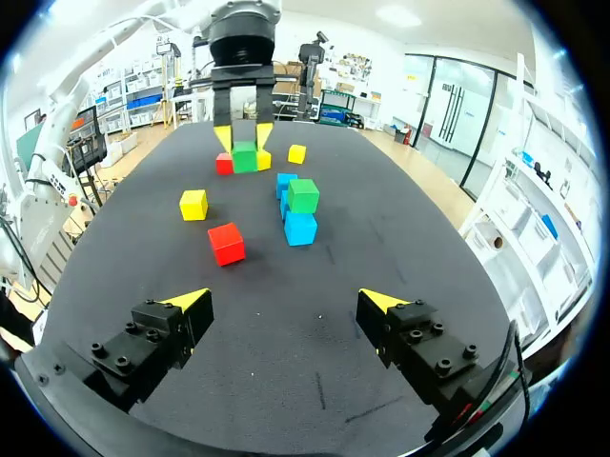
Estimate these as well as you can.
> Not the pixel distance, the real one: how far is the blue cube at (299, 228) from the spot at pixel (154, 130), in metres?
It comes to 4.1 metres.
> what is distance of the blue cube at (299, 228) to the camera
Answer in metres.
Somewhere near 0.2 metres.
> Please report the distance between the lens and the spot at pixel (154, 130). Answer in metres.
It's about 2.9 metres away.
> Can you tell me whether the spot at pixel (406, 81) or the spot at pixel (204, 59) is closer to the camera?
The spot at pixel (204, 59) is closest.
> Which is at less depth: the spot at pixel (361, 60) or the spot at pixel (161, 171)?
That would be the spot at pixel (161, 171).
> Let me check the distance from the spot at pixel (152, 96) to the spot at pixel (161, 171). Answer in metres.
My estimate is 4.3 metres.
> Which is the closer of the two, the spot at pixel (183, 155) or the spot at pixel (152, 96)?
The spot at pixel (183, 155) is closer.
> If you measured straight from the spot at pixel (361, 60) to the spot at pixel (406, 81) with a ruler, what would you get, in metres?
1.2 metres or so.
